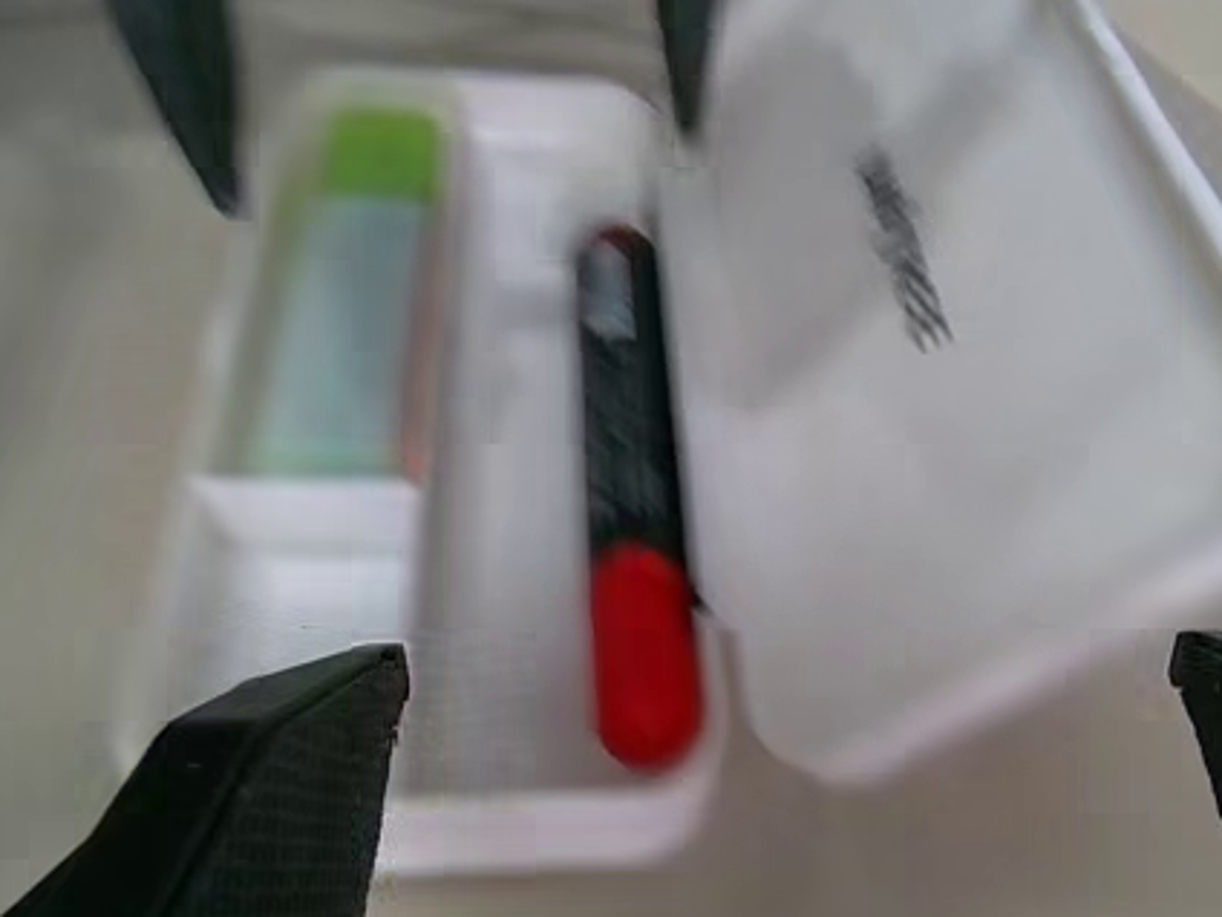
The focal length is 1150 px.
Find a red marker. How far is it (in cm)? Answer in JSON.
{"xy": [647, 661], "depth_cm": 20.1}
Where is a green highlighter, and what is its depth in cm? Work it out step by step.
Position in the image: (347, 353)
Opposite edges: (282, 288), (431, 299)
Span in the image = √((431 - 282)² + (299 - 288)²) = 149 px
Real span ≈ 3.3 cm
Depth = focal length · real span / span in the image = 1150 · 3.3 / 149 = 25.5 cm
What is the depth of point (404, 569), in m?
0.225
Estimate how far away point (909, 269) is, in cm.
20.5
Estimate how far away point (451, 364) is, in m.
0.269
